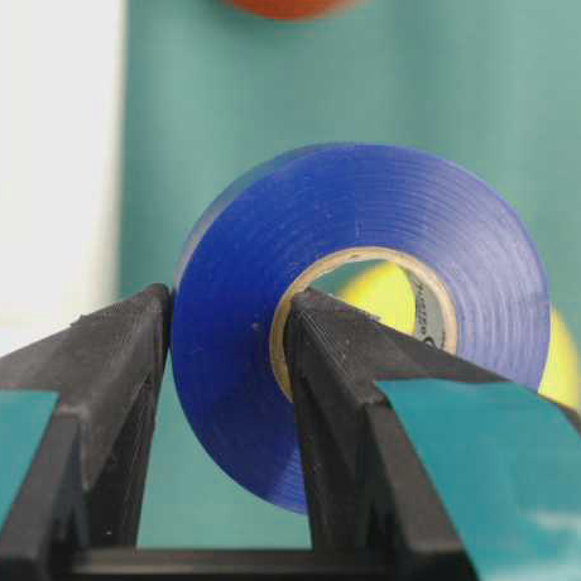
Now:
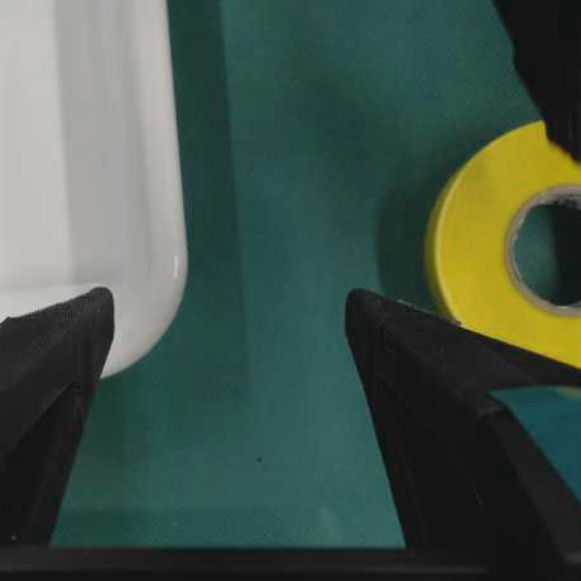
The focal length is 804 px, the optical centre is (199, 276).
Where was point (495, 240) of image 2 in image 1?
hidden
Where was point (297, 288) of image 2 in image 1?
hidden
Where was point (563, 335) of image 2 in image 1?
hidden
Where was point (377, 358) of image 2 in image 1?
on the gripper
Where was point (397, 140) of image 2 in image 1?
hidden
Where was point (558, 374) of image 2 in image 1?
on the gripper
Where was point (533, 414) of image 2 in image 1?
on the gripper
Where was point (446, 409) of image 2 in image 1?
on the gripper
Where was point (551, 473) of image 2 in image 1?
on the gripper
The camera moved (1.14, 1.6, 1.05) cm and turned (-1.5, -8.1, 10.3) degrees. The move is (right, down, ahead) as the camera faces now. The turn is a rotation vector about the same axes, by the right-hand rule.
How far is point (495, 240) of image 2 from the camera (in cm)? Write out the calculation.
Match in image 1: hidden, so can't triangulate
Depth by eye ≈ 22.2 cm
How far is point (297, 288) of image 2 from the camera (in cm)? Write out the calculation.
Match in image 1: hidden, so can't triangulate
Depth by eye ≈ 24.5 cm
